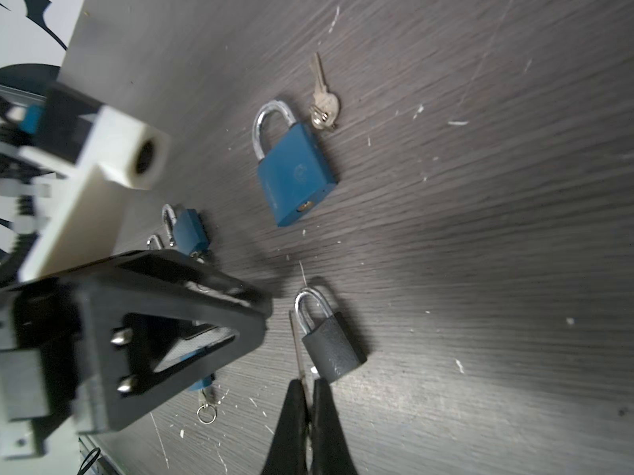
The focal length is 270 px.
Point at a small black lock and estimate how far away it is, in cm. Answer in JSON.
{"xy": [337, 355], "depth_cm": 14.4}
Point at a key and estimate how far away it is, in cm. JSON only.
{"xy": [326, 107], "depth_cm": 14.9}
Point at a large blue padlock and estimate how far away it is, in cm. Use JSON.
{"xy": [297, 179], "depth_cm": 14.9}
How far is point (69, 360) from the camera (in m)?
0.110
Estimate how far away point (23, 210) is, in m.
0.134
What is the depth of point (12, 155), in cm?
12.9
